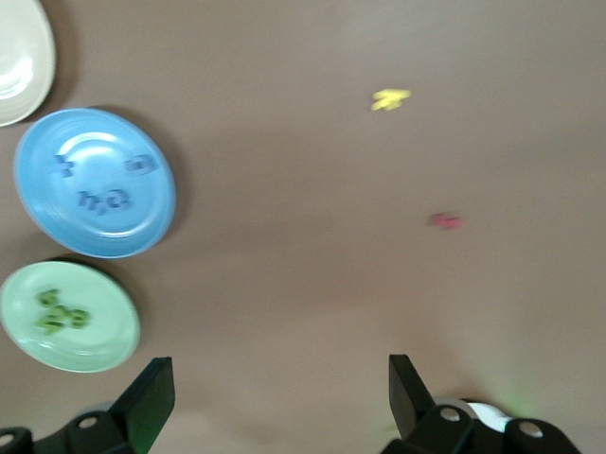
Q1. Required end-effector translation to the blue plate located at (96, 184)?
[a] left: 26.5 cm, down: 8.0 cm, forward: 33.7 cm
[b] left: 26.5 cm, up: 8.0 cm, forward: 33.7 cm
[c] right: 26.5 cm, up: 8.0 cm, forward: 33.7 cm
[d] right: 26.5 cm, down: 8.0 cm, forward: 33.7 cm
A1. b

